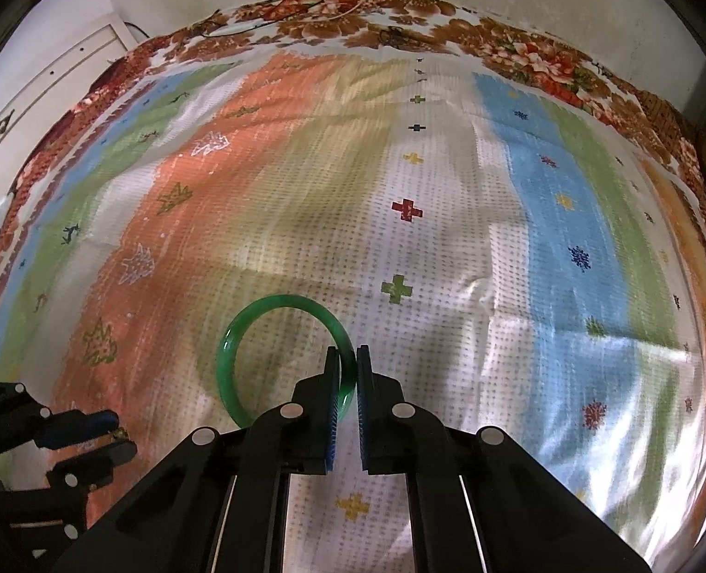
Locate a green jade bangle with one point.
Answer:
(242, 328)

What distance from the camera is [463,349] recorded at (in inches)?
5.39

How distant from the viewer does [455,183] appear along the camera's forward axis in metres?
0.190

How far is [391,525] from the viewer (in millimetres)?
99

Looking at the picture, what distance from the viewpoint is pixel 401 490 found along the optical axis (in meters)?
0.108

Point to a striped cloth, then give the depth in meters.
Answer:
[445, 245], 0.164 meters

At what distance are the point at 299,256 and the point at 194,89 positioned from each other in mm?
369

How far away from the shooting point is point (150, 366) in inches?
5.31

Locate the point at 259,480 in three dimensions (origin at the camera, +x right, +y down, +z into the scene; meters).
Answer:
(-0.021, 0.044, 0.051)

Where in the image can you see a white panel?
(44, 75)

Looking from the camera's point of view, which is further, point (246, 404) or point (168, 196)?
point (168, 196)

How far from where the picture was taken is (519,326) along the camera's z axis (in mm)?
141

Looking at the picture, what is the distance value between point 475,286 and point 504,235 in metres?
0.048

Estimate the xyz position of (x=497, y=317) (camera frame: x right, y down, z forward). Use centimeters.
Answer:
(8.1, 1.7, 14.3)

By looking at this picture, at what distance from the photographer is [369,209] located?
17.9 centimetres

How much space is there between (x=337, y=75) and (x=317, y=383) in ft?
1.184

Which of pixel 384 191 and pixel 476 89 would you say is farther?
pixel 476 89

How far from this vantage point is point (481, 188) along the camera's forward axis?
0.187 meters

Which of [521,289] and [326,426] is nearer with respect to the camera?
[326,426]

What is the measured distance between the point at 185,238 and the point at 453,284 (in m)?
0.181
